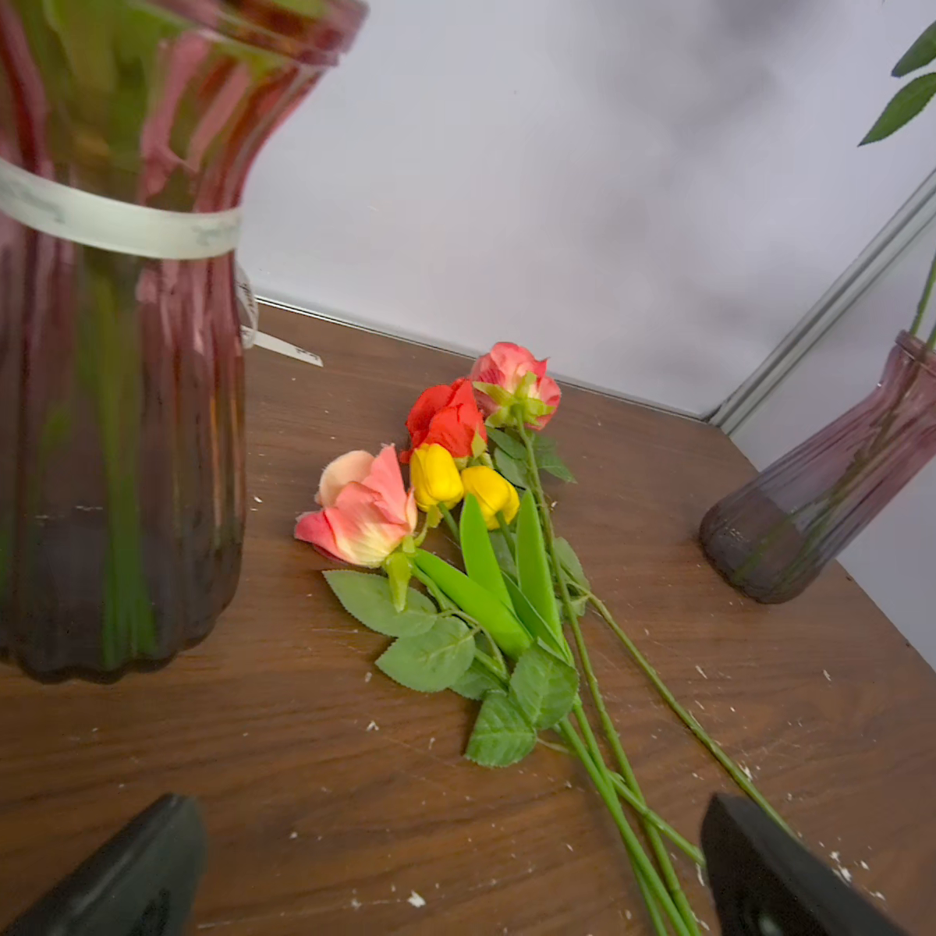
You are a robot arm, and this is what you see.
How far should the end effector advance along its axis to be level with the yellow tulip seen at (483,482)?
About 23.4cm, forward only.

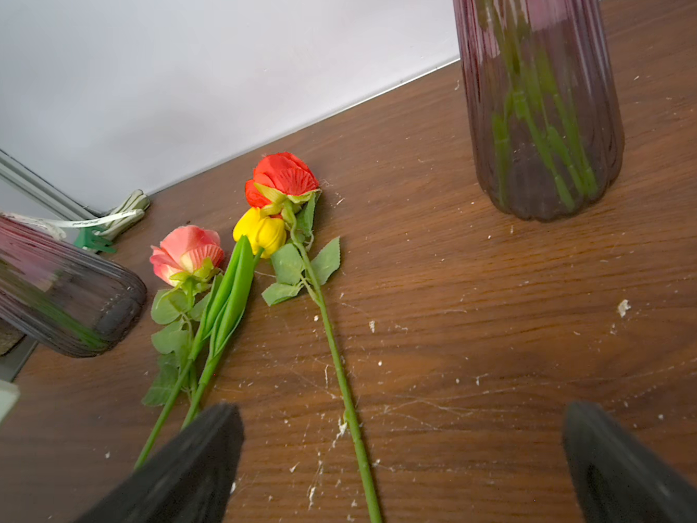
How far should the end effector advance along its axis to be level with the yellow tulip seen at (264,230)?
About 26.5cm, forward only.

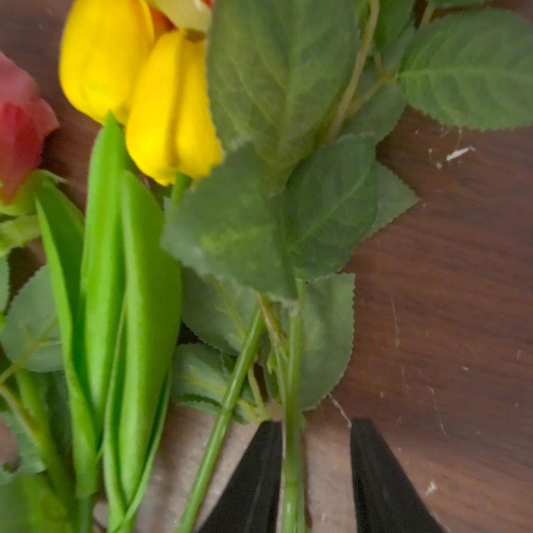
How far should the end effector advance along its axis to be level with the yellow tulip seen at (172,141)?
About 3.2cm, forward only.

